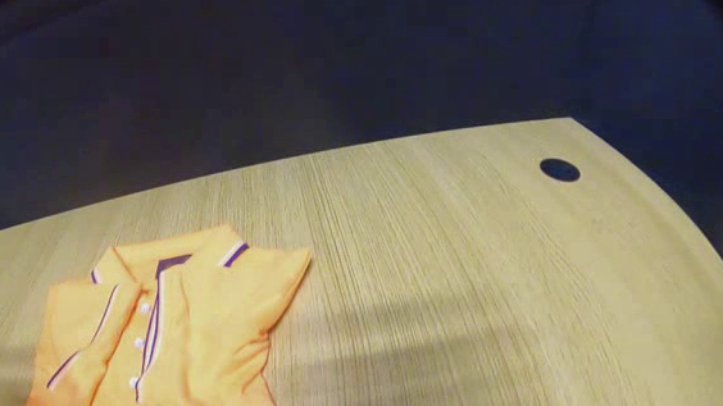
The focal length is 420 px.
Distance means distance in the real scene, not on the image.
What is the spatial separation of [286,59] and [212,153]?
170 millimetres

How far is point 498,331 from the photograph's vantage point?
0.959 ft

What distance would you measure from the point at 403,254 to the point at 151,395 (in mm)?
247

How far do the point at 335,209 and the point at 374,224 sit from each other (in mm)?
51

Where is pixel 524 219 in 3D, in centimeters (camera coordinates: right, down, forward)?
(17.2, 1.1, 40.0)

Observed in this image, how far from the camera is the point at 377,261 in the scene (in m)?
0.362

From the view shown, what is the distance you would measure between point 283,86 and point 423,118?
18.9 centimetres

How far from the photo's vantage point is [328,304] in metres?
0.321

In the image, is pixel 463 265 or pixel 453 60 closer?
pixel 463 265

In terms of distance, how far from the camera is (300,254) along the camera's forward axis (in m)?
0.352

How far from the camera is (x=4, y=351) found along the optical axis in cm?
25.8

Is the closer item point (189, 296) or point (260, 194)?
point (189, 296)

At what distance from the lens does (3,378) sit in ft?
0.758

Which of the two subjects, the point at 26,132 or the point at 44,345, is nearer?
the point at 44,345

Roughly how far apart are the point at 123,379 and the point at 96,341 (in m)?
0.051

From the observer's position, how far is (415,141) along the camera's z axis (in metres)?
0.545

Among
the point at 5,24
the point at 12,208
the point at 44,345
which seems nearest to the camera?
the point at 44,345

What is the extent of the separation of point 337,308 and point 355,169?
22.5 centimetres

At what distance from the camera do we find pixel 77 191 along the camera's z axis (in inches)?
18.87

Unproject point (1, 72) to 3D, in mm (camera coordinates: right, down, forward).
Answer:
(-400, -210, 335)

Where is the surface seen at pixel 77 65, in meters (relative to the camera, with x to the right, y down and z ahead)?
(-0.301, -0.198, 0.370)

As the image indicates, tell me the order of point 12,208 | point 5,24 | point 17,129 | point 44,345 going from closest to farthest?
point 44,345 → point 5,24 → point 17,129 → point 12,208

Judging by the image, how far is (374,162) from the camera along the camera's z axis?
1.666ft
